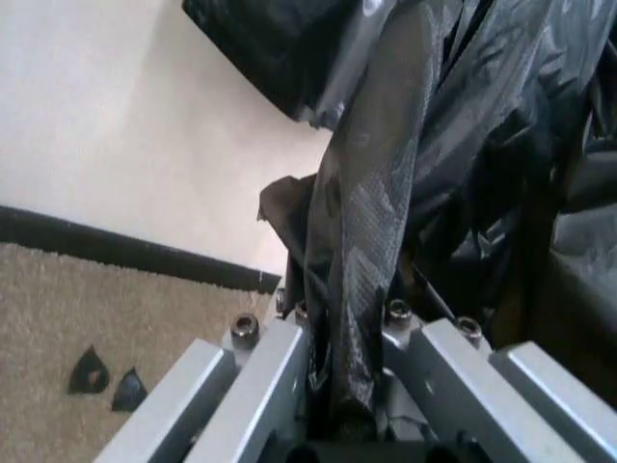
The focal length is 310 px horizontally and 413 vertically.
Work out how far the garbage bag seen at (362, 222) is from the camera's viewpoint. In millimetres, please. Roughly 97 millimetres from the viewpoint.
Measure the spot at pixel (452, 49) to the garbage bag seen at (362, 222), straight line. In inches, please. ~2.7 inches
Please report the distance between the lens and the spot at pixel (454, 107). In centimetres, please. 12.7 centimetres from the camera.
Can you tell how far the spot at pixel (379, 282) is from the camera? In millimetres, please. Somewhere near 96 millimetres.
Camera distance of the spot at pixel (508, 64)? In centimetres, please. Depth: 12.5 centimetres.
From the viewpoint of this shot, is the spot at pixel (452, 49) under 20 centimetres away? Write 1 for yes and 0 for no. 1
